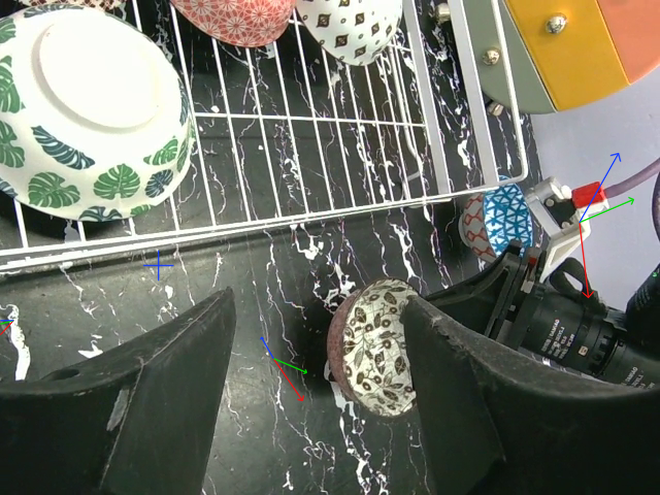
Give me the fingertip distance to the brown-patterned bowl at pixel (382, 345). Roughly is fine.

About 25 cm.

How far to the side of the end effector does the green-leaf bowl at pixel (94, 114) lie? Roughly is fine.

10 cm to the left.

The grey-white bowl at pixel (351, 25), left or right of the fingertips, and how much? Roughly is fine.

2 cm to the right.

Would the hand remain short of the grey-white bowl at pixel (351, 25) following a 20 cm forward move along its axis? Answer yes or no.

Yes.

